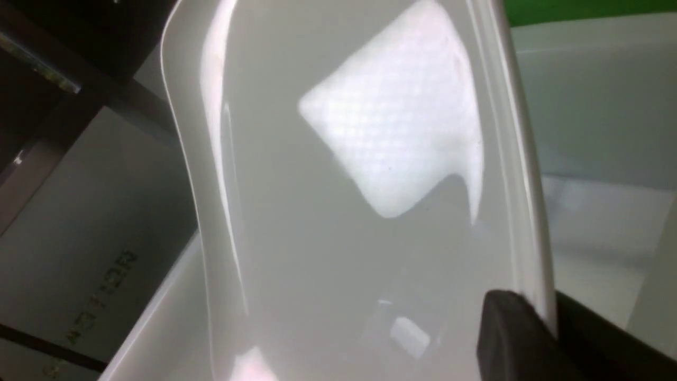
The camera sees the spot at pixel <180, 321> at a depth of 18 in.
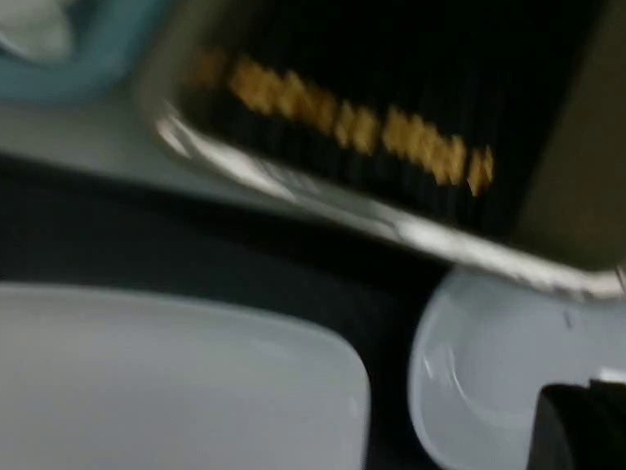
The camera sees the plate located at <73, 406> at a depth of 13 in.
